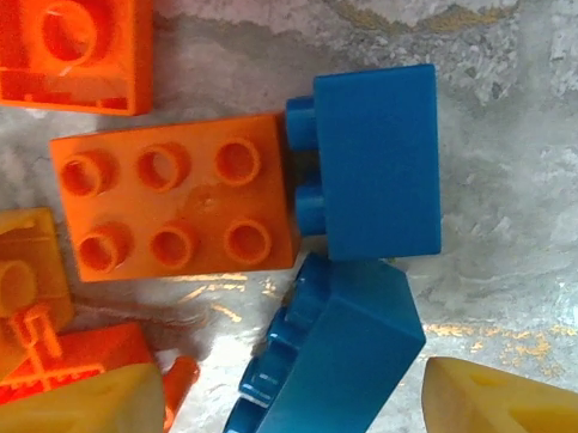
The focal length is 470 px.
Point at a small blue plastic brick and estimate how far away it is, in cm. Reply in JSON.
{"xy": [347, 339], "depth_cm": 8.7}
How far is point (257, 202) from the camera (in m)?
0.09
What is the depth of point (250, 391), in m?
0.10
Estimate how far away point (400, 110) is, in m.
0.07
